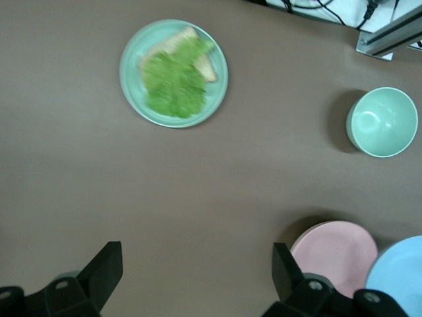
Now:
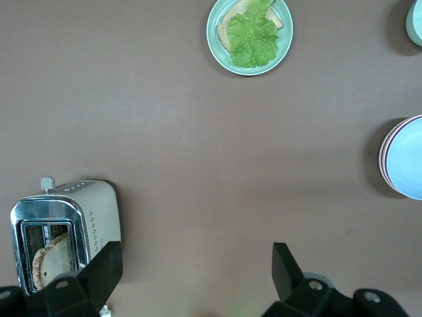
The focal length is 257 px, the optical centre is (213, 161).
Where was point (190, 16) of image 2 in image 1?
[111, 35]
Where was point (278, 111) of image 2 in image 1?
[189, 175]
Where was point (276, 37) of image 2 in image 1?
[204, 91]
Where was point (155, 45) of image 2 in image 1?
[58, 55]
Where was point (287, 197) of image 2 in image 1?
[176, 277]
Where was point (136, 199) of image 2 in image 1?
out of view
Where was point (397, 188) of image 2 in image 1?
hidden
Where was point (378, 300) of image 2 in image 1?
on the gripper
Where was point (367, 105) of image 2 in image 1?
[291, 194]
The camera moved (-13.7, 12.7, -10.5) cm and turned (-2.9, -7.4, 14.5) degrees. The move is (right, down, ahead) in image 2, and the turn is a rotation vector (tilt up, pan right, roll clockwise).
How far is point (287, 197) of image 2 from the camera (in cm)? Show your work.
In image 1: (176, 277)
Lens distortion: small
Corrected for the turn = (176, 277) rotated by (2.9, 7.4, -14.5) degrees = (237, 263)
Disparity in y = 263 - 197 = 66 px
Pixels from centre = 263 - 161 = 102 px
Depth = (focal length * move down - pixels from centre * move ahead) / disparity = (257 * 12.7 - 102 * (-10.5)) / 66 = (3263.9 - (-1071)) / 66 = 4334.9 / 66 = 65.7 cm
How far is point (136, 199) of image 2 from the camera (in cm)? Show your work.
In image 1: out of view, so can't triangulate
Estimated depth ≈ 66.5 cm
